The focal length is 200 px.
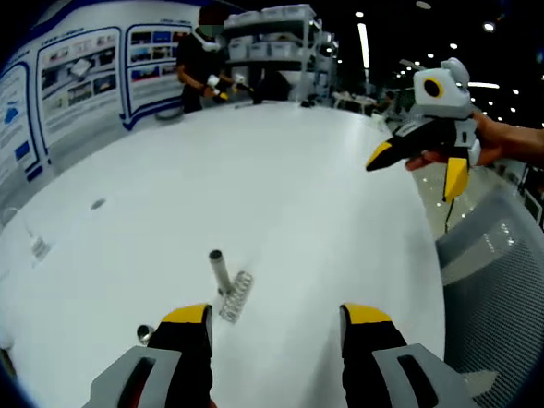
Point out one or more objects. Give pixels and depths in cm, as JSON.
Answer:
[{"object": "pin", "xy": [218, 268], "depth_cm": 14.6}, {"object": "ribbed spring", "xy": [235, 295], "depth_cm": 17.2}]

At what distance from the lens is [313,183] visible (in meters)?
0.353

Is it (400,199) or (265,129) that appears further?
(265,129)

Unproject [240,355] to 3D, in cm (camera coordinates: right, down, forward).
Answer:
(-2.6, 12.4, 12.4)

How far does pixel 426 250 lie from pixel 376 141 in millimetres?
576

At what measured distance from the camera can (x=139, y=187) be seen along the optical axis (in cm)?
33.2

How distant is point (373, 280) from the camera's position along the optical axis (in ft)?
0.612

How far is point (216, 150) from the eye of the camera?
1.591 ft

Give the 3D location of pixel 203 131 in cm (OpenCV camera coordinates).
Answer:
(-24.9, -26.8, 65.5)

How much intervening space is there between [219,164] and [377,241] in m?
0.338

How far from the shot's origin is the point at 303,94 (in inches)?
79.04

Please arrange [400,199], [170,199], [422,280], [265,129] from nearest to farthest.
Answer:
1. [422,280]
2. [170,199]
3. [400,199]
4. [265,129]

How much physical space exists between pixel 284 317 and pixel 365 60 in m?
6.408

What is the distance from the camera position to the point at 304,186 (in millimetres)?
345

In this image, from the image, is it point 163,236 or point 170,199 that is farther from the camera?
point 170,199

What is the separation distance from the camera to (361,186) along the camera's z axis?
35.5 centimetres

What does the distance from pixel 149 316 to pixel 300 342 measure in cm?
14.6

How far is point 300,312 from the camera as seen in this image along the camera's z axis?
16.0 cm
